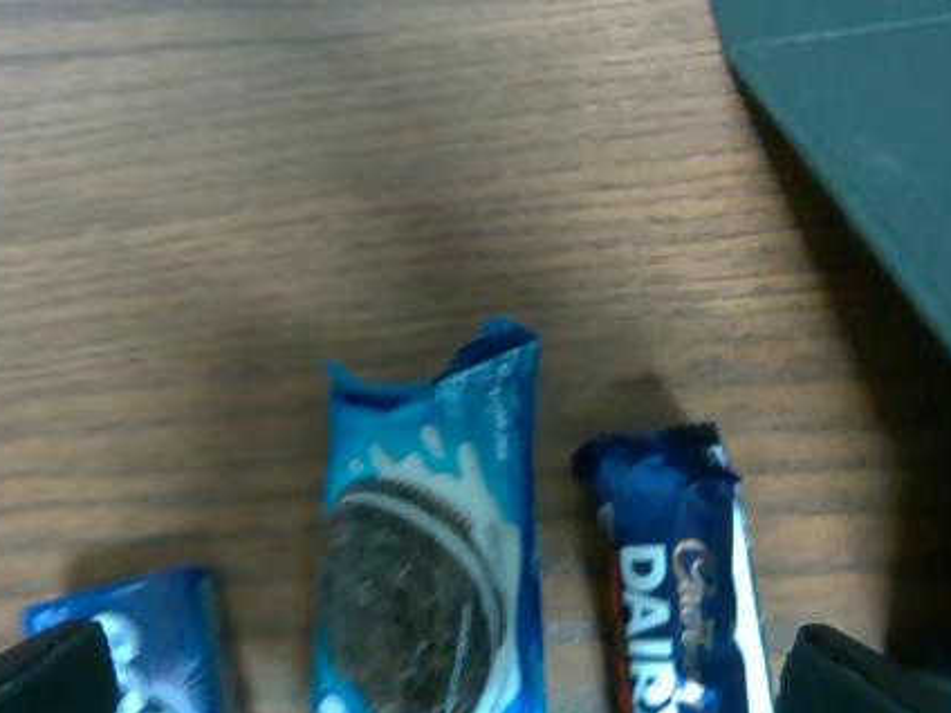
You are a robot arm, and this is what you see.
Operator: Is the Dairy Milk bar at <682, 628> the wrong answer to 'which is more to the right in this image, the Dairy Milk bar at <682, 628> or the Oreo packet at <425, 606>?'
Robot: no
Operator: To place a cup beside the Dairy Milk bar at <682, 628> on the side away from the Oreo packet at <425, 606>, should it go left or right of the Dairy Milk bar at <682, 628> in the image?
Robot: right
